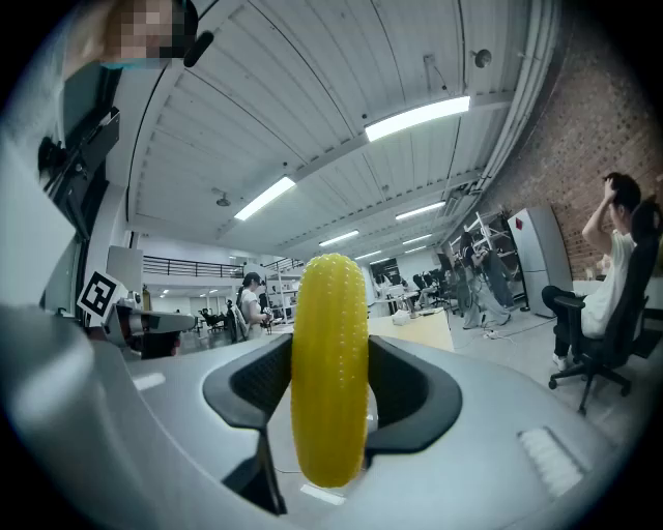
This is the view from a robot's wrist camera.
Give an estimate of the distance between point (x=266, y=120) and the corn cob at pixel (x=329, y=374). Measure in m. Roughly is fine. Answer in a sentence.
=> The distance from point (x=266, y=120) to the corn cob at pixel (x=329, y=374) is 2.0 m.
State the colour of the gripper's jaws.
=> The gripper's jaws are black.
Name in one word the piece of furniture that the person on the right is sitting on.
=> Chair
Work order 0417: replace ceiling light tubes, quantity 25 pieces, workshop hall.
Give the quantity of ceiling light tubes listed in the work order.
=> The work order lists 25 pieces.
How far is point (x=439, y=145) from me, looking through this camera? Measure in m. Roughly is fine. Answer in a sentence.
=> Looking through the camera, point (x=439, y=145) is about 1.9 m away.
Which is the far one, point (x=416, y=151) or the corn cob at pixel (x=329, y=374)? Answer in a sentence.
=> Seen from the camera, of point (x=416, y=151) and the corn cob at pixel (x=329, y=374) the further one is point (x=416, y=151).
Find the distance between point (x=266, y=120) and the camera. Measure in m. Roughly is fine. Answer in a sentence.
=> From the viewpoint of this photo, point (x=266, y=120) is 1.3 m away.
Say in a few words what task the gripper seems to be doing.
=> Holding up a corn cob
